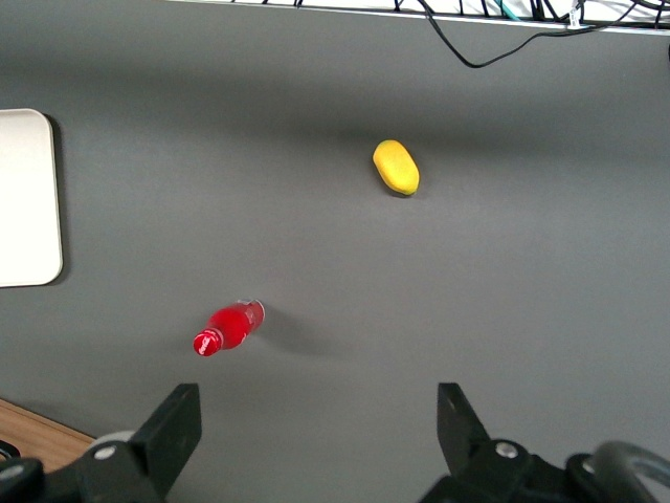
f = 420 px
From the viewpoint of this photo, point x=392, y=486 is 664 mm away.
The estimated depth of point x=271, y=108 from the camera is 617 mm.
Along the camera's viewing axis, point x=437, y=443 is 670 mm out.
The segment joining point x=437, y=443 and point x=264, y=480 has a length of 282 mm.
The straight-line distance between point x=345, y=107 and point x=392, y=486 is 594 mm.
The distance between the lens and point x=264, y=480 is 667 mm.
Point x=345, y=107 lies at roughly 616 mm from the camera.
